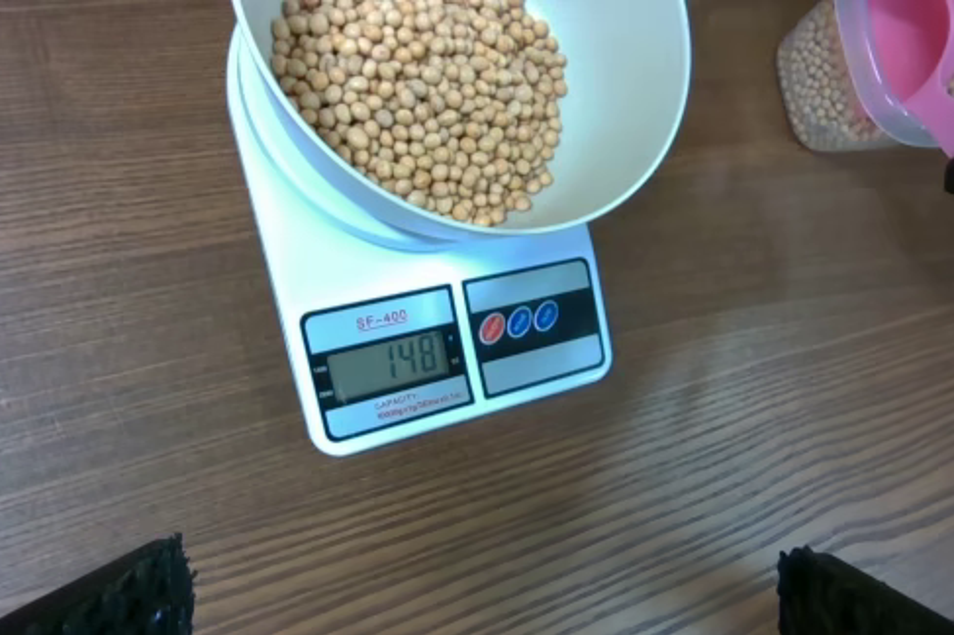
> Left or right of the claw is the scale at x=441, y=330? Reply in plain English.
Left for the scale.
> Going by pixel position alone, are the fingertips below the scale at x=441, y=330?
Yes.
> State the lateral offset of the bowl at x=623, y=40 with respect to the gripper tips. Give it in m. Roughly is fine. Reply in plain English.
0.05 metres right or so.
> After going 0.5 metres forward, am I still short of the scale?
no
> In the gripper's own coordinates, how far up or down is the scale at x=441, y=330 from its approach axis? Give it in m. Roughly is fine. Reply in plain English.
Move the gripper 0.04 metres down.
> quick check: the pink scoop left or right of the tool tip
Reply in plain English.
Pretty sure it's right.
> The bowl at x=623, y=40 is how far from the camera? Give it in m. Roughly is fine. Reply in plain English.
0.27 metres, roughly.
